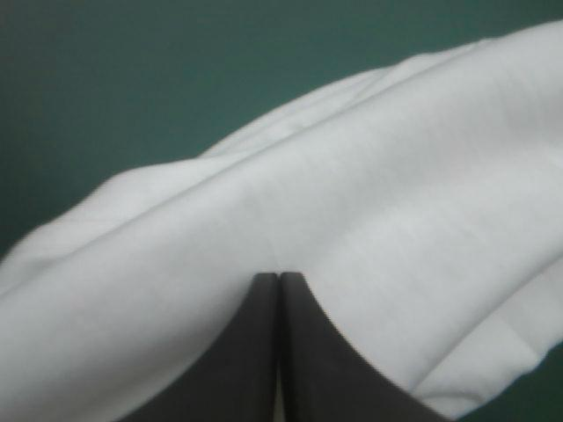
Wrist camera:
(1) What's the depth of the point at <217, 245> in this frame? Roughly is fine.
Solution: 0.12 m
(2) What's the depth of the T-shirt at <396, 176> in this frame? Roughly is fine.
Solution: 0.14 m
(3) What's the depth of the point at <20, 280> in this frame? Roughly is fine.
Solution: 0.12 m
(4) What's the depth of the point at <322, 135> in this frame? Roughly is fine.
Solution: 0.14 m
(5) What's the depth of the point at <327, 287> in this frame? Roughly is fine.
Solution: 0.13 m
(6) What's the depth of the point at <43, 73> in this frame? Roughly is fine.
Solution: 0.14 m
